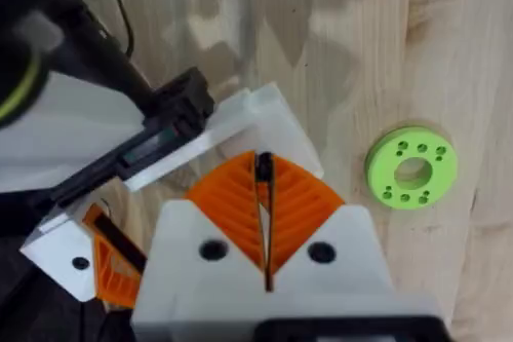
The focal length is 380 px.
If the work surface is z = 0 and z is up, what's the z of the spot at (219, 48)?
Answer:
0 millimetres.
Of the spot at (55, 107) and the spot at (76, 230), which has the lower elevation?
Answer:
The spot at (76, 230).
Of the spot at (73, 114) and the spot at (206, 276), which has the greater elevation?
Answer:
The spot at (206, 276).
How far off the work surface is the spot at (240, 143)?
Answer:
179 millimetres.
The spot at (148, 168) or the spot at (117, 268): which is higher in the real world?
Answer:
The spot at (148, 168).
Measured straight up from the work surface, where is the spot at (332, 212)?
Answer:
247 millimetres.
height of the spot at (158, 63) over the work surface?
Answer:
0 millimetres.
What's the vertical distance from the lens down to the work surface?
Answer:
354 millimetres.
